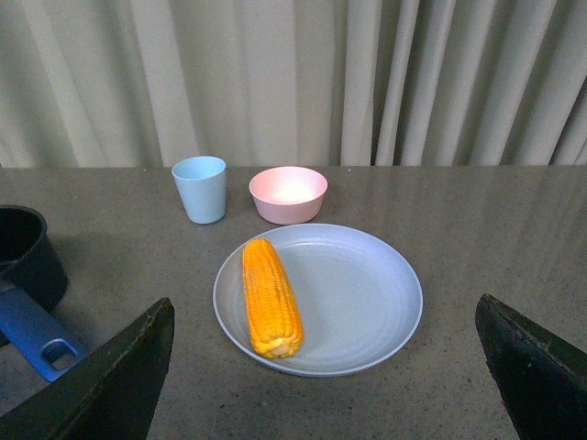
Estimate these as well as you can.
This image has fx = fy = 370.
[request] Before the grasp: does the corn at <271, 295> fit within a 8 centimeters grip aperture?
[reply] Yes
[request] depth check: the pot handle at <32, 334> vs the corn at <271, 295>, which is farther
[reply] corn
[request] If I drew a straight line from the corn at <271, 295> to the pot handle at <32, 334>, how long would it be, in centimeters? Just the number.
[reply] 19.5
